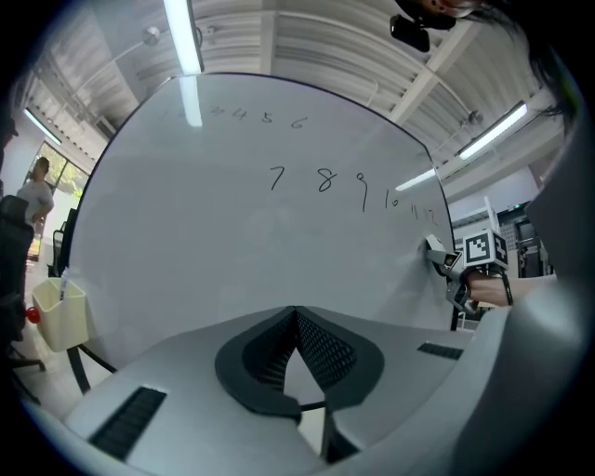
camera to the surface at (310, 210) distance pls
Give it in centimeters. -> 24.2 centimeters
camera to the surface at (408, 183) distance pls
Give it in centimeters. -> 35.3 centimeters
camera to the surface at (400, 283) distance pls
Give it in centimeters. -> 26.3 centimeters
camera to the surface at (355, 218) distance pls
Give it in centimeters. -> 26.3 centimeters
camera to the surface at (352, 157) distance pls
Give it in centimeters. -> 30.4 centimeters
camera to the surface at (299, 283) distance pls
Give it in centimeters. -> 21.1 centimeters
